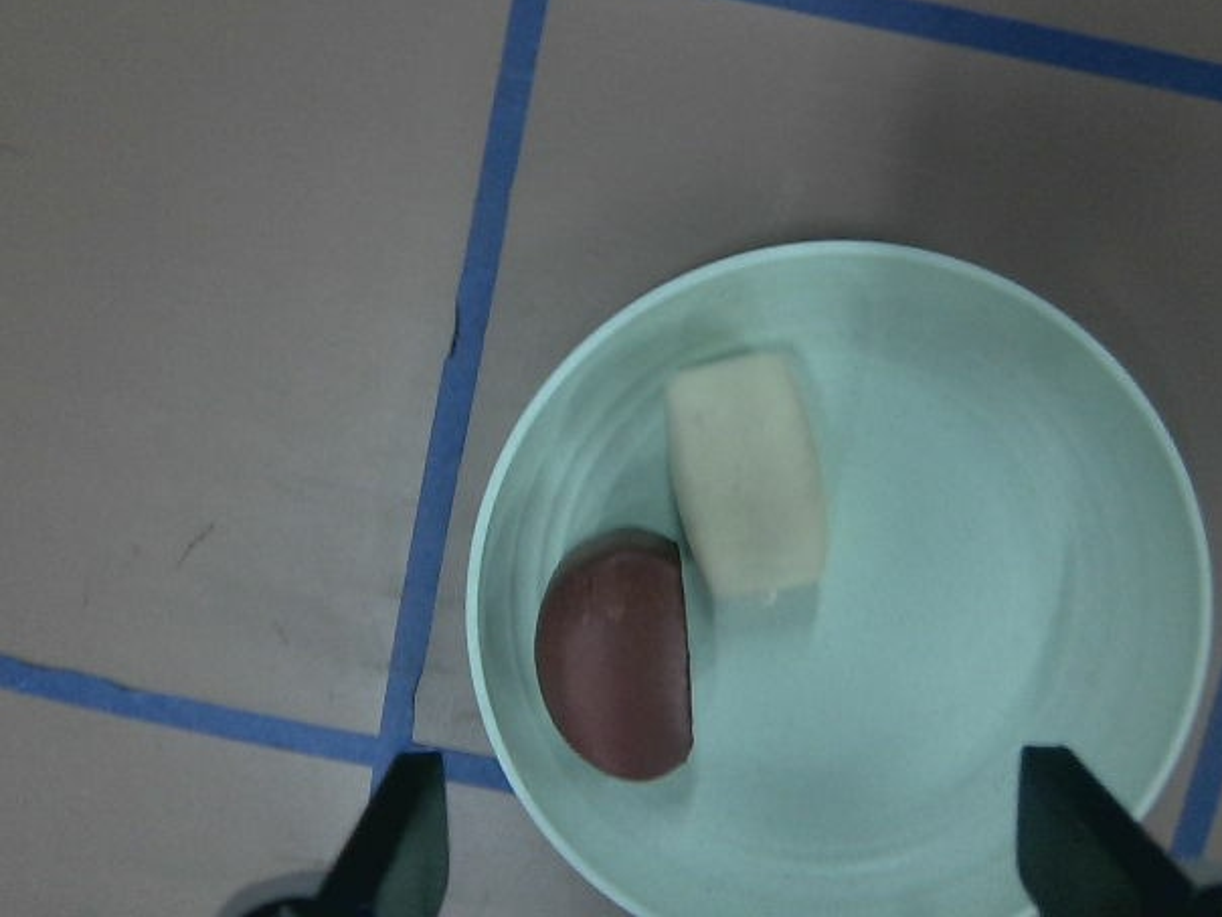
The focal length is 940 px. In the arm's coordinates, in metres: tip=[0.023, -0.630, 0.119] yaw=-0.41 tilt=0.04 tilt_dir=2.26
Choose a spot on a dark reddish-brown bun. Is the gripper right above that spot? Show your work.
Dark reddish-brown bun: pixel (618, 656)
Spot straight below the gripper: (707, 595)
Offset right in the image ≈ -0.024 m
Offset up in the image ≈ -0.005 m
Image right, in the arm's axes = (cos(yaw), sin(yaw)) = (cos(-0.41), sin(-0.41)) = (0.917, -0.399)
Image up, in the arm's axes = (-sin(yaw), cos(yaw)) = (0.399, 0.917)
Move = offset right × image right + offset up × image up = -0.024 × (0.917, -0.399) + (-0.005) × (0.399, 0.917) = (-0.024, 0.005) m
Goal = tip + move = (0.023, -0.630) + (-0.024, 0.005) = (-0.001, -0.625) m
Length of the move = √((-0.024)² + 0.005²) = 0.025 m
Lined up (within 0.02 m)? 0.025 ≥ 0.02, so no
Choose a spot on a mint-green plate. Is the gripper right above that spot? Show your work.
Mint-green plate: pixel (970, 614)
Spot straight below the gripper: (707, 595)
Offset right in the image ≈ 0.076 m
Offset up in the image ≈ -0.006 m
Image right, in the arm's axes = (cos(yaw), sin(yaw)) = (cos(-0.41), sin(-0.41)) = (0.917, -0.399)
Image up, in the arm's axes = (-sin(yaw), cos(yaw)) = (0.399, 0.917)
Move = offset right × image right + offset up × image up = 0.076 × (0.917, -0.399) + (-0.006) × (0.399, 0.917) = (0.067, -0.036) m
Goal = tip + move = (0.023, -0.630) + (0.067, -0.036) = (0.090, -0.666) m
Length of the move = √(0.067² + (-0.036)²) = 0.076 m
Lined up (within 0.02 m)? 0.076 ≥ 0.02, so no
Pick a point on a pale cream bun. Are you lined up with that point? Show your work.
Pale cream bun: pixel (751, 472)
Spot straight below the gripper: (707, 595)
Offset right in the image ≈ 0.012 m
Offset up in the image ≈ 0.038 m
Image right, in the arm's axes = (cos(yaw), sin(yaw)) = (cos(-0.41), sin(-0.41)) = (0.917, -0.399)
Image up, in the arm's axes = (-sin(yaw), cos(yaw)) = (0.399, 0.917)
Move = offset right × image right + offset up × image up = 0.012 × (0.917, -0.399) + 0.038 × (0.399, 0.917) = (0.026, 0.030) m
Goal = tip + move = (0.023, -0.630) + (0.026, 0.030) = (0.049, -0.600) m
Length of the move = √(0.026² + 0.030²) = 0.040 m
Lined up (within 0.02 m)? 0.040 ≥ 0.02, so no
